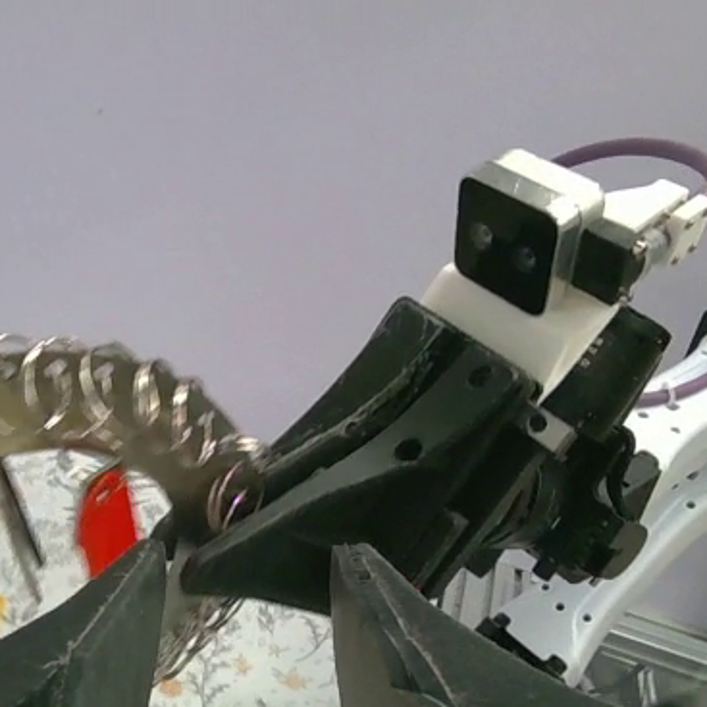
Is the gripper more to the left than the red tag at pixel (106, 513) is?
no
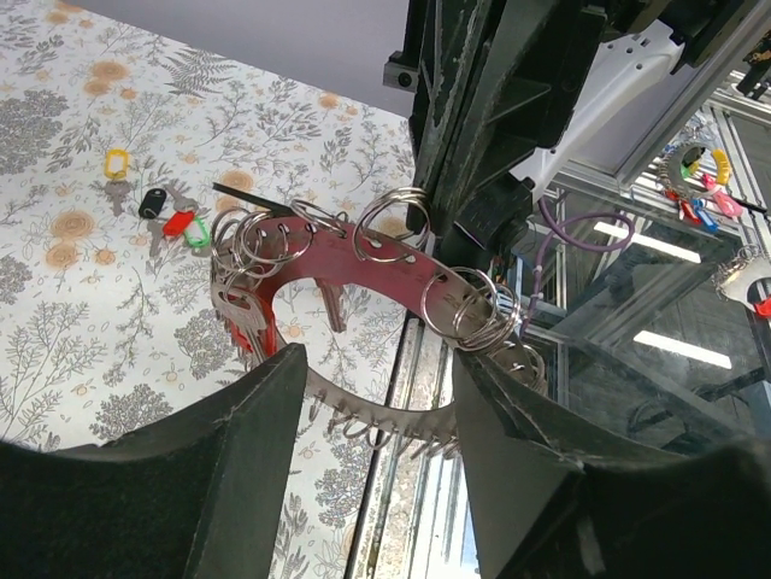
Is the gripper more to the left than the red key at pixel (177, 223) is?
no
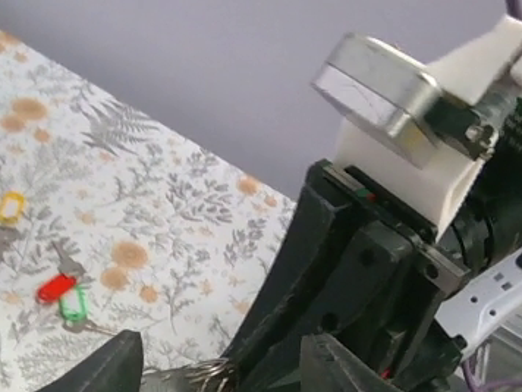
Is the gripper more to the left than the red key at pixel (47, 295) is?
no
